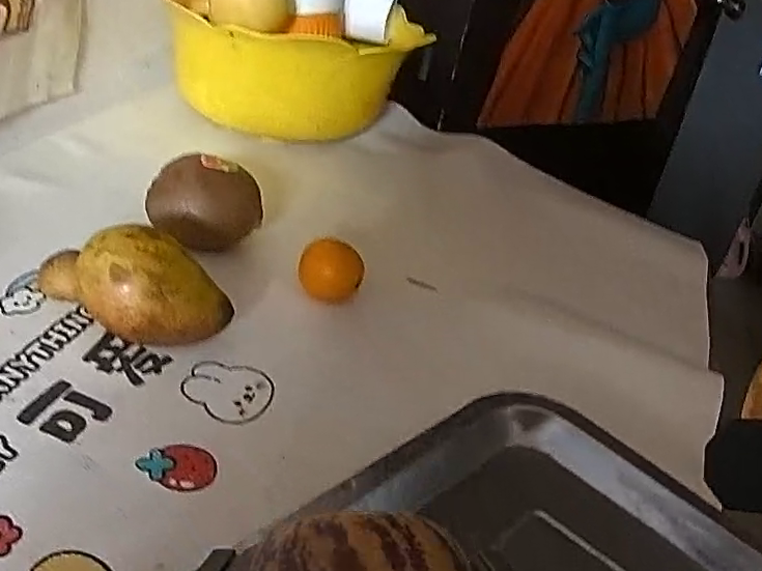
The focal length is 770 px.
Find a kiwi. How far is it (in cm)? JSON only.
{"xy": [202, 200], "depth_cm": 40.3}
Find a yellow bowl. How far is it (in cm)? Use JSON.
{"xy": [291, 68], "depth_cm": 49.8}
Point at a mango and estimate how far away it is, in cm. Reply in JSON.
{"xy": [152, 282], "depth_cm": 32.3}
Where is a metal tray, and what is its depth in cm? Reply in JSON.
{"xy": [610, 494], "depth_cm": 32.8}
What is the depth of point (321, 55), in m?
0.490
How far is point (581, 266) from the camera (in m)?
0.523
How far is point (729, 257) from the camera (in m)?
2.116
